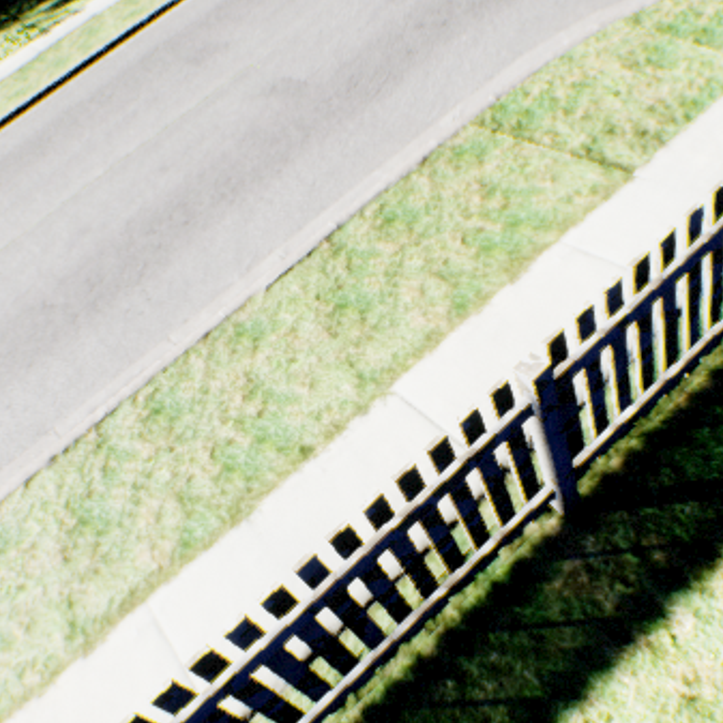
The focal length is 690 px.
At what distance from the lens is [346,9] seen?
10.1m

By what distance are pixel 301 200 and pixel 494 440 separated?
4728mm

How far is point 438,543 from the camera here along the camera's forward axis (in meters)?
3.45

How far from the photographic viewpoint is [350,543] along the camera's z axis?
9.85 feet

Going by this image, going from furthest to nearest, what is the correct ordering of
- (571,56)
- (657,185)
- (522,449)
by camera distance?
(571,56) → (657,185) → (522,449)

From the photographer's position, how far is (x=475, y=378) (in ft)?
15.7

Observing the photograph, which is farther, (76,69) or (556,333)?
(76,69)

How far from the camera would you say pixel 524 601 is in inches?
148

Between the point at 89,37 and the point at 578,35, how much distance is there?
10.2 metres

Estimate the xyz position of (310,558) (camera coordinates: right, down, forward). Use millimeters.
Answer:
(-222, 854, 2877)

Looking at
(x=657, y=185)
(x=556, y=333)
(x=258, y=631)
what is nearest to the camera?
(x=258, y=631)

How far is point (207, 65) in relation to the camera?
35.2 ft

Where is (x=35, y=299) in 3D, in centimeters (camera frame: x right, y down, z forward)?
(-379, -69, 795)

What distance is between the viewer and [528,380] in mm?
3129

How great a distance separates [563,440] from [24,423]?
519 cm

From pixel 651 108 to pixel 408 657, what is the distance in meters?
4.95

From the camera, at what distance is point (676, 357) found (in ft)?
13.4

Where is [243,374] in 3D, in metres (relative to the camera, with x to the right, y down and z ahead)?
(-0.98, 0.13, 5.66)

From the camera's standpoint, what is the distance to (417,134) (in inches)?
290

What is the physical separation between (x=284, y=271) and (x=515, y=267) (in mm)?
2162

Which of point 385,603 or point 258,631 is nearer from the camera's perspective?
point 258,631

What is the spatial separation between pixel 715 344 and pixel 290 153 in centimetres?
533

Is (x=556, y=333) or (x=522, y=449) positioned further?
(x=522, y=449)
